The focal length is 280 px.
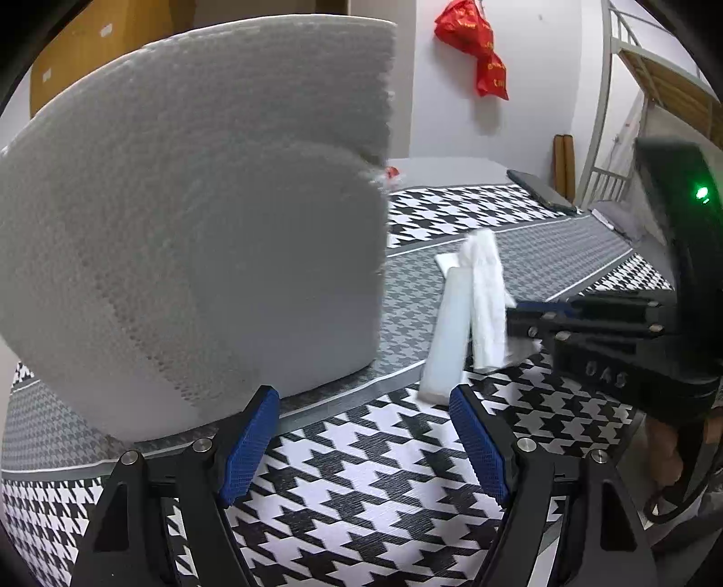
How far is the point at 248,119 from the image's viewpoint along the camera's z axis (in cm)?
5.0

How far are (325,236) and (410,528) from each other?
0.423 feet

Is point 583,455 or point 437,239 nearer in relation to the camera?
point 583,455

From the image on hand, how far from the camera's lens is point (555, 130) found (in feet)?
4.504

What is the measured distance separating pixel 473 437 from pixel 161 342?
0.381 feet

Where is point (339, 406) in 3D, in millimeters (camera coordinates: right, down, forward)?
(-13, 50, 144)

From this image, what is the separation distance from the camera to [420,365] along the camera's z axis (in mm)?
162

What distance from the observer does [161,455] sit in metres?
0.113

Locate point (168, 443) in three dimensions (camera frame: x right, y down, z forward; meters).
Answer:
(-0.113, 0.075, 0.119)

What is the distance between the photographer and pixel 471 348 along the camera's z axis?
0.553 ft

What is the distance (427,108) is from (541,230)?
1.182 metres

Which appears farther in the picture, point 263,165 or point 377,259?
point 377,259

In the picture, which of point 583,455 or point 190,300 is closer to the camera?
point 190,300

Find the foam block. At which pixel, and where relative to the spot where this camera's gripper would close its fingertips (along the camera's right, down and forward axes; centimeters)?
[195, 234], offset (-4.6, -5.7, -6.6)

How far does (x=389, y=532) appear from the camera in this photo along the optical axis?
97 millimetres

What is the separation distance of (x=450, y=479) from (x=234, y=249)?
0.134 meters

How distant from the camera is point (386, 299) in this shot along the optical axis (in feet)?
0.658

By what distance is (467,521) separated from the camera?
0.321 ft
